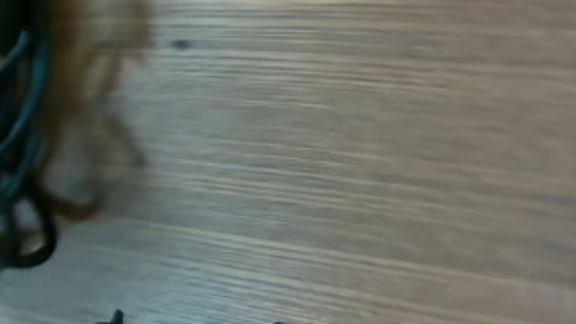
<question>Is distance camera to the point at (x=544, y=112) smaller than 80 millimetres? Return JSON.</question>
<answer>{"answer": false}</answer>
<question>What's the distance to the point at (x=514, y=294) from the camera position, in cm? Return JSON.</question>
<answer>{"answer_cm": 20.0}</answer>
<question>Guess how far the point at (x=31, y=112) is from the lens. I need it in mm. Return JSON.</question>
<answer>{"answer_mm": 219}</answer>
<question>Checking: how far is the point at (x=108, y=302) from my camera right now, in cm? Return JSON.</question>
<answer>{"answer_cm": 23.9}</answer>
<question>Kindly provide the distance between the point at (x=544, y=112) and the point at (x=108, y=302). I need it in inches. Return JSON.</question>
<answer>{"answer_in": 6.6}</answer>
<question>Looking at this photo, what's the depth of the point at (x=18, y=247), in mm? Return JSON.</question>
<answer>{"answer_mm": 232}</answer>
